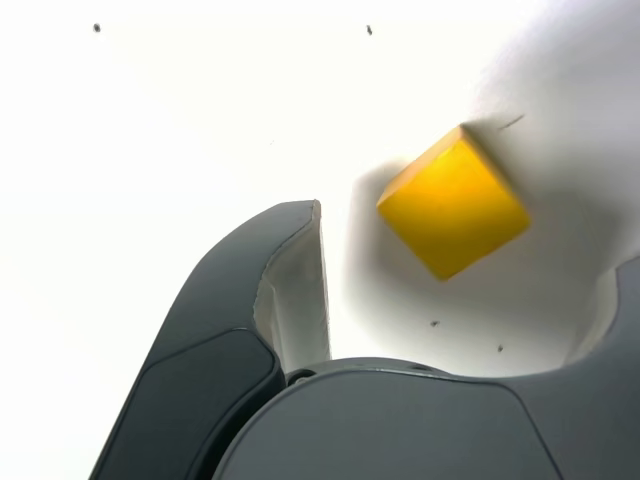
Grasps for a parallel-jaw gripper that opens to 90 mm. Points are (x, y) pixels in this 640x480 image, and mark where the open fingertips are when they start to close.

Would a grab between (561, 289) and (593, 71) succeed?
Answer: No

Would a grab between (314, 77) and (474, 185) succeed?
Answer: No

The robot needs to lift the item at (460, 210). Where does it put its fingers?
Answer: [[376, 128], [517, 261]]

